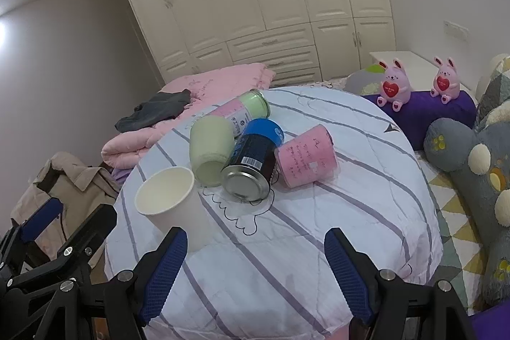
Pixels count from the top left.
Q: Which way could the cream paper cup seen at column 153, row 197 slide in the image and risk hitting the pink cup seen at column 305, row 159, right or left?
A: right
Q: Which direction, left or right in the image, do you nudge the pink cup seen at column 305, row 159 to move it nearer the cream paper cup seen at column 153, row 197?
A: left
